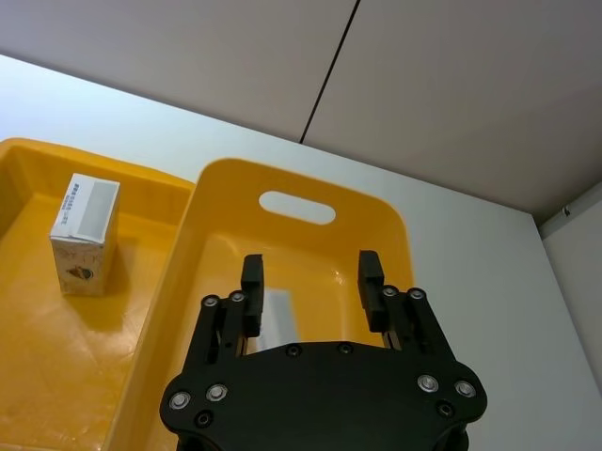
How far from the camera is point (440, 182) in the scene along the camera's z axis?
2.012 feet

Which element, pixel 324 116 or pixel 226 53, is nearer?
pixel 226 53

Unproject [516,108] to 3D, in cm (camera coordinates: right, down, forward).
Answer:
(28.8, -15.6, 49.2)

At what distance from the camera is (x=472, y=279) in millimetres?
522

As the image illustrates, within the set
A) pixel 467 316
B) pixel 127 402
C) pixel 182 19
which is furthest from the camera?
pixel 467 316

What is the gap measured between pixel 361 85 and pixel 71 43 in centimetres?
36.1

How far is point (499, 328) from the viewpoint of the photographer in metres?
0.490

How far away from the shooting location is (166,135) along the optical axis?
1.543 feet

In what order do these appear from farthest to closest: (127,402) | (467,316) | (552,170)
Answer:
(552,170), (467,316), (127,402)

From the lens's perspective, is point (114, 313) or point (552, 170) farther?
point (552, 170)

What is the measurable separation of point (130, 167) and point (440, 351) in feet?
1.030

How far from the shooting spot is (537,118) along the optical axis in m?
0.505

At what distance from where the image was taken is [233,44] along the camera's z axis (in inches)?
17.08

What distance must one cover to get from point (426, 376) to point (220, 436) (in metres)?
0.062

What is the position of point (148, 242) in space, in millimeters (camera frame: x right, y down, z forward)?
(-160, 19, 382)

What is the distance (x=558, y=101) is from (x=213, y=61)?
0.450 meters

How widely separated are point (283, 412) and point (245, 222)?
30.8 centimetres

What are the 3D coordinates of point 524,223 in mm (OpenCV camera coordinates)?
(386, -2, 640)

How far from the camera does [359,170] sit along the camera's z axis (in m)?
0.566

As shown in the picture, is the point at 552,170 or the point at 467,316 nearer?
the point at 467,316

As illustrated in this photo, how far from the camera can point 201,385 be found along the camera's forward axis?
0.109 m

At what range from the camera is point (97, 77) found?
18.92 inches

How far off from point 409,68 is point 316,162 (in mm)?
176
